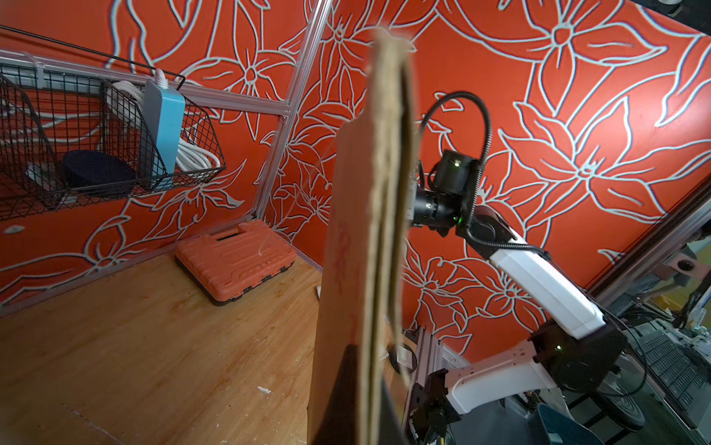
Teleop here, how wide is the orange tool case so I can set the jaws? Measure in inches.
10.1 inches
